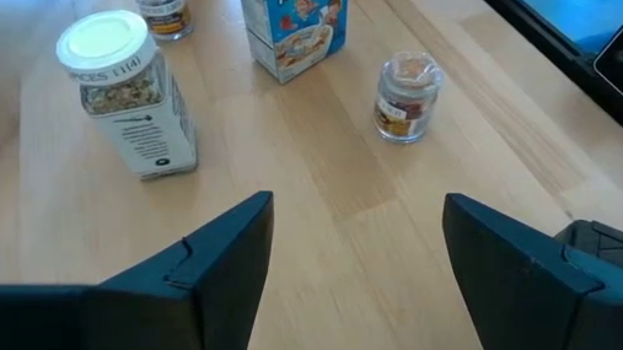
Operator: In the camera's view, which direction should the gripper travel to reach the white-capped jar at pixel (127, 93), left or right?
Robot: left
Operator: In a left-right flipped copy of this picture, which side would the white-capped jar at pixel (127, 93) be on relative to the small spice jar at pixel (403, 101), left or right?
Robot: right
